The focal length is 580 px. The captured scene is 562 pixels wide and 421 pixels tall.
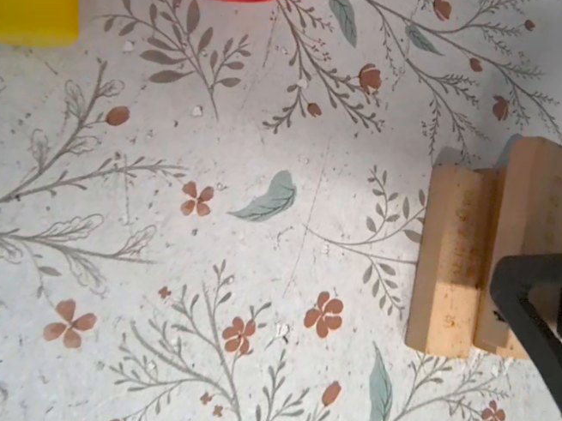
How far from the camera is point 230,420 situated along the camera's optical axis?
225 mm

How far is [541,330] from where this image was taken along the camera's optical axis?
19.1cm

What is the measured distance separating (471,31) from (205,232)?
0.511 ft

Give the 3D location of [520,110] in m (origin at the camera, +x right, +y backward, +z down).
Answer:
(0.122, -0.280, -0.048)

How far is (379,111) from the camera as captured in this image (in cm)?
24.5

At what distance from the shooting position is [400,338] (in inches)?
10.02

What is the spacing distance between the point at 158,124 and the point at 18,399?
0.09m

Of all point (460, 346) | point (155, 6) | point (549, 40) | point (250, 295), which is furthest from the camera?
point (549, 40)

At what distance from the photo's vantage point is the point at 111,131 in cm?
20.1

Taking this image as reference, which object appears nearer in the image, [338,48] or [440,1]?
[338,48]

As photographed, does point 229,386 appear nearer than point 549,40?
Yes

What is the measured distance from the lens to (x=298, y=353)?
234mm

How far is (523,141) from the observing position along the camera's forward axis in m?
0.23

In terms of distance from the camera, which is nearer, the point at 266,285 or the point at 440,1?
the point at 266,285

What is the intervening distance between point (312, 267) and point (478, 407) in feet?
0.36

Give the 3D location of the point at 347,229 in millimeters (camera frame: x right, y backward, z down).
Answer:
(29, -241, 6)

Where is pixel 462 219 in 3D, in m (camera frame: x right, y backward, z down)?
(0.080, -0.248, 0.003)

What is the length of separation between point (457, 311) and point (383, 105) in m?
0.09

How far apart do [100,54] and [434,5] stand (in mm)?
150

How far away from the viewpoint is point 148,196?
0.682 ft

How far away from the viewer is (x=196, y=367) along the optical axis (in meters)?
0.22

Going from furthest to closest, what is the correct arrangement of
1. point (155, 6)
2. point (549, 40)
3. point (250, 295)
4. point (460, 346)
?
point (549, 40), point (460, 346), point (250, 295), point (155, 6)

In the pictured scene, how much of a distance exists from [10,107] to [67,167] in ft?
0.08
